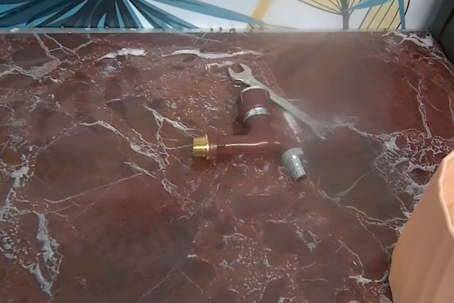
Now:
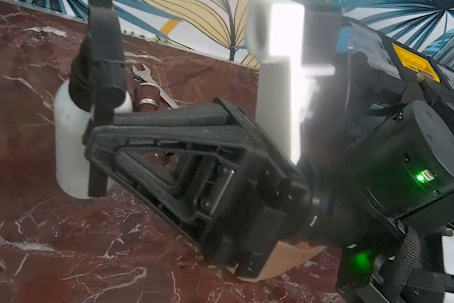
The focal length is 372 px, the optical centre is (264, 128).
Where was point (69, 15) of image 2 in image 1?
[146, 29]
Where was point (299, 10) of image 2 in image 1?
moved
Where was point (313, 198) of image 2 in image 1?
out of view
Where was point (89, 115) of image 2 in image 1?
moved
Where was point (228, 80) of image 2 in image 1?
[349, 54]
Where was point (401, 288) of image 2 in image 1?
out of view
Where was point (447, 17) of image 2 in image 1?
out of view
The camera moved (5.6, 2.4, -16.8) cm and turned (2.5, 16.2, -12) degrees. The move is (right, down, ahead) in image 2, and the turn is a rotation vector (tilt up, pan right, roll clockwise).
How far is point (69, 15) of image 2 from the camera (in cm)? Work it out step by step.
Match in image 1: (146, 29)
Lens distortion: small, but non-square pixels can throw off triangulation
Estimated depth ≈ 63.1 cm
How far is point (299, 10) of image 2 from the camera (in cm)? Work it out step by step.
Match in image 1: it moved, so can't triangulate
Estimated depth ≈ 19.4 cm
